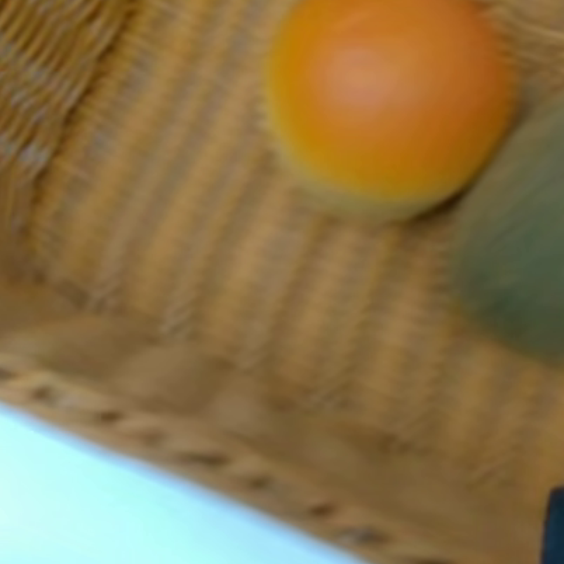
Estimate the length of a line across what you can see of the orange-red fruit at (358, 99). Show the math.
True size ≈ 6.4 cm
Edges: (267, 99), (517, 99)
Apparent size = 517 − 267 = 250 px
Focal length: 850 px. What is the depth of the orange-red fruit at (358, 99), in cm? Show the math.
Depth = focal length × true size / apparent size = 850 × 6.4 / 250 = 21.8 cm
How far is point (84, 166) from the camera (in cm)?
25.7
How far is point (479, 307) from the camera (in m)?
0.220
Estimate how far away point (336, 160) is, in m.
0.216
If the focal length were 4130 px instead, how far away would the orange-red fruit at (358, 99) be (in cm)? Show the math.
Depth = focal length × true size / apparent size = 4130 × 6.4 / 250 = 105.7 cm
